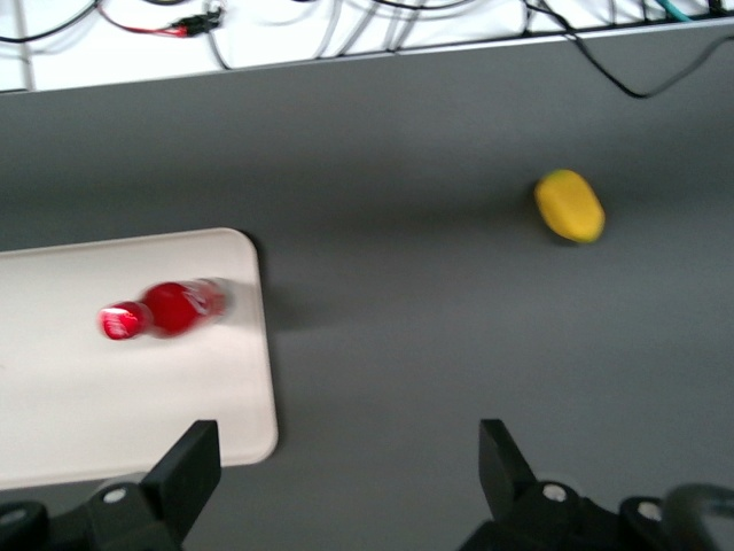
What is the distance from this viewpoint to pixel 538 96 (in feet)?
1.64

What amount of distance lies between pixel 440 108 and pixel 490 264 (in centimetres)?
18.5

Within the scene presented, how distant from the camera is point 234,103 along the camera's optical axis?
495 millimetres

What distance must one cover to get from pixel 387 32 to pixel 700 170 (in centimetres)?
39.2

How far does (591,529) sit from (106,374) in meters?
0.55

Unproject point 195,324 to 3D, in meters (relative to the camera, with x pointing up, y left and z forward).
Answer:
(-0.044, 0.161, 0.401)

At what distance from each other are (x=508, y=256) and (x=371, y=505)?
1.079 ft

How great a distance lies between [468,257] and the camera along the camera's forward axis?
19.80 inches

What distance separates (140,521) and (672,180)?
593mm

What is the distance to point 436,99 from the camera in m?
0.50

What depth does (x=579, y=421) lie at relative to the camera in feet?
1.67

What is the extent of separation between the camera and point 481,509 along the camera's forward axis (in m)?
0.51

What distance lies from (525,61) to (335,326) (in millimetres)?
370

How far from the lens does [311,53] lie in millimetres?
498

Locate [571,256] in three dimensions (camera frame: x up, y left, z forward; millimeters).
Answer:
(22, -228, 504)

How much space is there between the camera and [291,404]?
1.661ft

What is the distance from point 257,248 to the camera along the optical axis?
50.1 cm

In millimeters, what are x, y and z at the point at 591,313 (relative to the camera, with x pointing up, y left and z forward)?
(-44, -252, 506)
